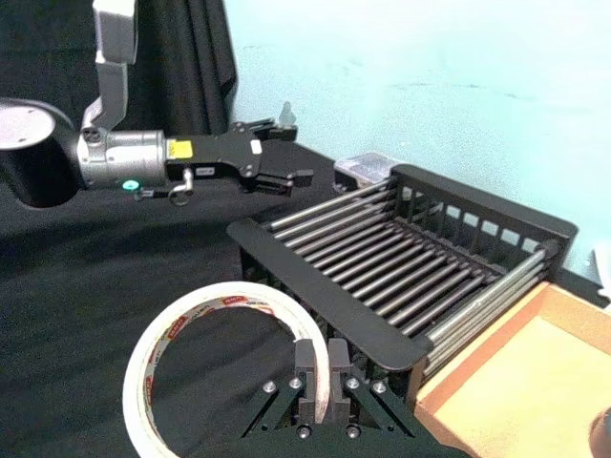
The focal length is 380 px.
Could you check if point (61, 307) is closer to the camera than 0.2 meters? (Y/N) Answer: N
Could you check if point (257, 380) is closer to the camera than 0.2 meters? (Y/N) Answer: N
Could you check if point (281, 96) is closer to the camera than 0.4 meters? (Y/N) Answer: N
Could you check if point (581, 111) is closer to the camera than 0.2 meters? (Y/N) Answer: N
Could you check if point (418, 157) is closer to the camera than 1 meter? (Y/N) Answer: Y
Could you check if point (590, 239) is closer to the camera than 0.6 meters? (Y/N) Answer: Y
